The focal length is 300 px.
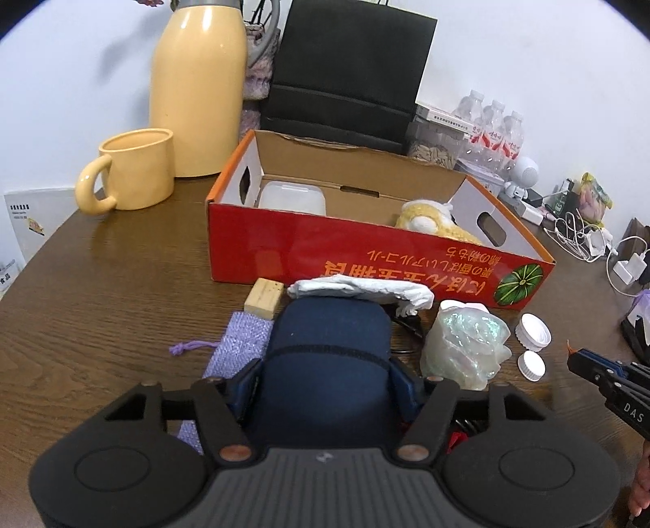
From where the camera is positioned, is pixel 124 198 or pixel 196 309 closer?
pixel 196 309

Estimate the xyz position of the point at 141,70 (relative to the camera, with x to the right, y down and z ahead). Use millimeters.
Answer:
(-410, -498, 438)

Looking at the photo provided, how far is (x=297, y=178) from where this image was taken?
0.404m

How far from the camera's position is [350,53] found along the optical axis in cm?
39.4

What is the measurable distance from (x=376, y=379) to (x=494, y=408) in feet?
0.188

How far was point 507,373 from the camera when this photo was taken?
0.729 ft

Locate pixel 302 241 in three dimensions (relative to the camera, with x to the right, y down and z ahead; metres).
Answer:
(-0.016, -0.037, 0.210)

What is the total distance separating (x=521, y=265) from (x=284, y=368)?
23.9 centimetres

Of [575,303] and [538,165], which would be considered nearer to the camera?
[575,303]

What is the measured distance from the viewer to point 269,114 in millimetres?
466

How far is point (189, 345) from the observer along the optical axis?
185 millimetres

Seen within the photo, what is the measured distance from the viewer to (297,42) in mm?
379

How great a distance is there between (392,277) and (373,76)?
407 millimetres

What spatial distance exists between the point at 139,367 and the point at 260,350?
0.083 meters

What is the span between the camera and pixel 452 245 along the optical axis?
0.221 m

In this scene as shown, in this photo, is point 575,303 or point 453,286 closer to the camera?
point 453,286

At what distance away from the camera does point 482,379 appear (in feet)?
0.554

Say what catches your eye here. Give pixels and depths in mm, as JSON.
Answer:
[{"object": "navy pouch", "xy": [329, 345], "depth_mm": 138}]
